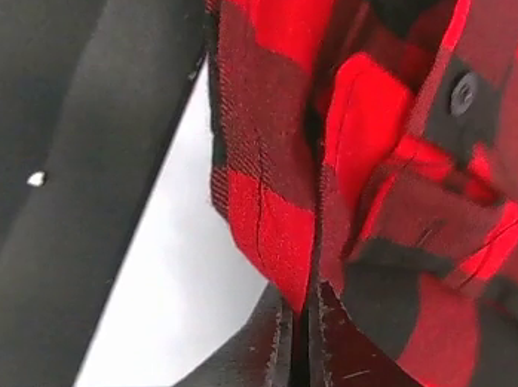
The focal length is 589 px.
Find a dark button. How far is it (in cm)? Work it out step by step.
Pixel: (463, 91)
Edges: (453, 115), (474, 74)
Span in the image = √((474 − 453)² + (115 − 74)²) = 46 px
Real span ≈ 1.5 cm
Depth = focal length × real span / span in the image = 589 × 1.5 / 46 = 19.2 cm
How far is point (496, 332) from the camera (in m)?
0.231
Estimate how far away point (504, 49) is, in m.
0.204
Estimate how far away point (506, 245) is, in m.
0.226
